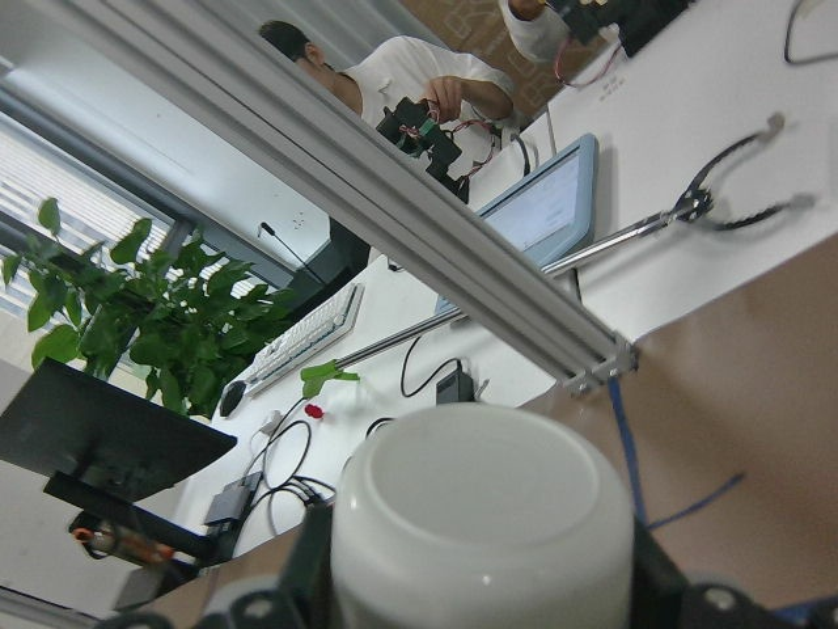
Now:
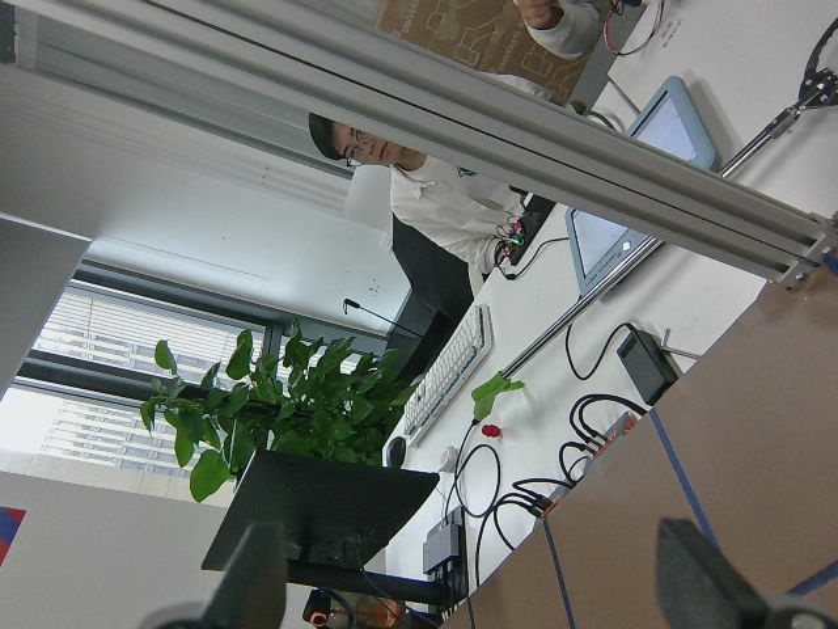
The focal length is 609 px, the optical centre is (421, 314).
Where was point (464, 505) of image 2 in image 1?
[264, 472]
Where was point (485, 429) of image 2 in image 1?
[308, 408]
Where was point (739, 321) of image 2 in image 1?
[525, 404]
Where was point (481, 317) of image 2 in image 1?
[352, 296]
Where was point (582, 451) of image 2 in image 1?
hidden
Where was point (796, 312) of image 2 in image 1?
[570, 418]
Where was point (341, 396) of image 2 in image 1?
[221, 316]
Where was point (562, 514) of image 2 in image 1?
hidden
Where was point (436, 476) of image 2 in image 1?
[234, 440]
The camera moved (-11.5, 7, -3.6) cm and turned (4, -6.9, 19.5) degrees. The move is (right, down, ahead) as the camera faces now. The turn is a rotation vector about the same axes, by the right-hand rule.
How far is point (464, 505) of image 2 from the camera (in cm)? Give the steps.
In image 1: (264, 472)
Lens distortion: small
Without the rotation = (264, 472) rotated by (-4, 6.9, -19.5) degrees = (405, 546)
Disparity in x = 405 - 464 = -59 px
Pixels from centre = 405 - 421 = -16 px
Depth = (focal length * move right - pixels from centre * move ahead) / disparity = (609 * (-11.5) - (-16) * (-3.6)) / (-59) = (-7003.5 - 57.6) / (-59) = -7061.1 / (-59) = 119.7 cm
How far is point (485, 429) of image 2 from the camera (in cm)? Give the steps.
In image 1: (308, 408)
Lens distortion: small
Without the rotation = (308, 408) rotated by (-4, 6.9, -19.5) degrees = (425, 470)
Disparity in x = 425 - 485 = -60 px
Pixels from centre = 425 - 421 = 4 px
Depth = (focal length * move right - pixels from centre * move ahead) / disparity = (609 * (-11.5) - 4 * (-3.6)) / (-60) = (-7003.5 - (-14.4)) / (-60) = -6989.1 / (-60) = 116.5 cm
